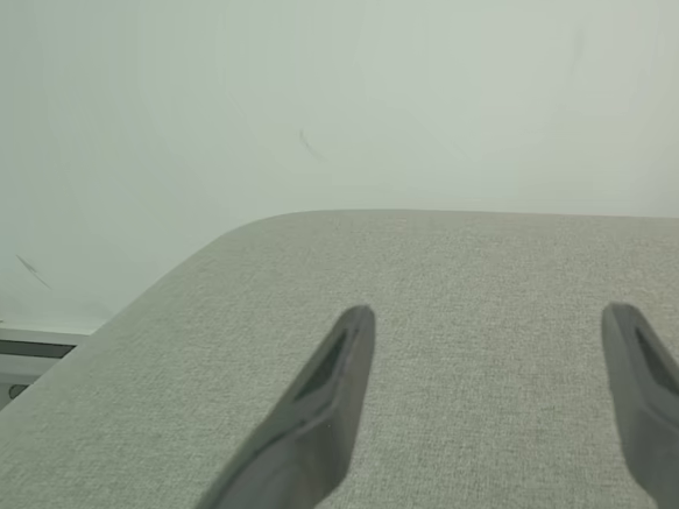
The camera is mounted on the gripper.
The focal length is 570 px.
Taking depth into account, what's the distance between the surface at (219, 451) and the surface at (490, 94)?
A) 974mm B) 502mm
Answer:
B
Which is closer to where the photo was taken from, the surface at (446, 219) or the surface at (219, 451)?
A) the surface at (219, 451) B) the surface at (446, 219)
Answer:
A
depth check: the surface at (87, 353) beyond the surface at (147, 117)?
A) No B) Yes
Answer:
A
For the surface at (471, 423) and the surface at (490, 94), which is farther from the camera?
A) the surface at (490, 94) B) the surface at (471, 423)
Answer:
A
